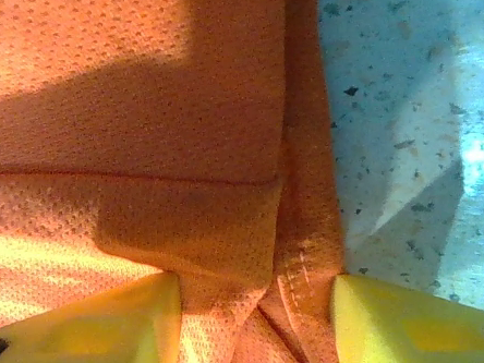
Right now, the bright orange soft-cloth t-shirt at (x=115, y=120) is 48 mm from the gripper tips.
